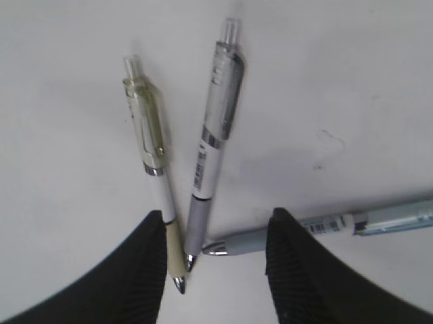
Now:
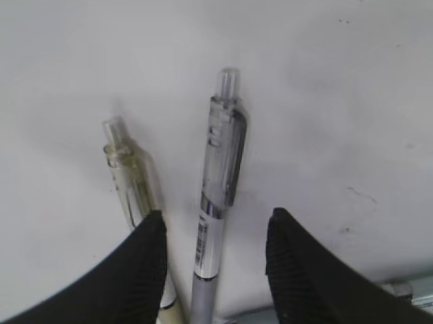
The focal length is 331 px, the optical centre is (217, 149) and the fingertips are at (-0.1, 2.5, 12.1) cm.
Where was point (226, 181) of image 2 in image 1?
[224, 117]
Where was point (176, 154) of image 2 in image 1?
[183, 91]
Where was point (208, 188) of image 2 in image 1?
[209, 121]
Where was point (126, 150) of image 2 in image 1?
[142, 84]
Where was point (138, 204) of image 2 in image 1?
[150, 131]
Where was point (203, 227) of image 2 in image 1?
[202, 154]
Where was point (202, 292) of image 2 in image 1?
[198, 212]
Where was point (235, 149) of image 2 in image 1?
[233, 90]
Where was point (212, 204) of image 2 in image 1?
[211, 136]
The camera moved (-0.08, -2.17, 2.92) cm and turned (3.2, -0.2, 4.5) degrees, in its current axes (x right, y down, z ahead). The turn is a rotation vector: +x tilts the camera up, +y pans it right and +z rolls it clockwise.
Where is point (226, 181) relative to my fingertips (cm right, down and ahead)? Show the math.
Match in image 1: (224, 117)
Lens distortion: small
Corrected for the turn = (224, 117) rotated by (-3.2, 0.2, -4.5) degrees = (223, 135)
Shift in y = 135 - 181 = -46 px
Pixels from centre = 135 - 149 = -14 px
Depth = (focal length × move down - pixels from centre × move ahead) / shift = (331 × (-2.17) - (-14) × 2.92) / (-46) = (-718.27 - (-40.88)) / (-46) = -677.39 / (-46) = 14.7 cm
Right of the camera = (x - centre x) × depth / focal length = (226 - 217) × 14.7 / 331 = 0.4 cm
Down from the camera = (y - centre y) × depth / focal length = (181 - 149) × 14.7 / 331 = 1.4 cm
From the fingertips = (right, down, depth) - fingertips = (0.4, 1.4, 14.7) - (-0.1, 2.5, 12.1) = (0.5, -1.1, 2.6) cm
Between the fingers? no
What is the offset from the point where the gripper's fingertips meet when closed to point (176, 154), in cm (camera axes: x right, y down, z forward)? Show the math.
Match in image 1: (183, 91)
Lens distortion: small
Corrected for the turn = (183, 91) rotated by (-3.2, 0.2, -4.5) degrees = (181, 113)
Shift in y = 113 - 154 = -41 px
Pixels from centre = 113 - 149 = -36 px
Depth = (focal length × move down - pixels from centre × move ahead) / shift = (331 × (-2.17) - (-36) × 2.92) / (-41) = (-718.27 - (-105.12)) / (-41) = -613.15 / (-41) = 15.0 cm
Right of the camera = (x - centre x) × depth / focal length = (176 - 217) × 15.0 / 331 = -1.9 cm
Down from the camera = (y - centre y) × depth / focal length = (154 - 149) × 15.0 / 331 = 0.2 cm
From the fingertips = (right, down, depth) - fingertips = (-1.9, 0.2, 15.0) - (-0.1, 2.5, 12.1) = (-1.8, -2.3, 2.9) cm
Between the fingers? no
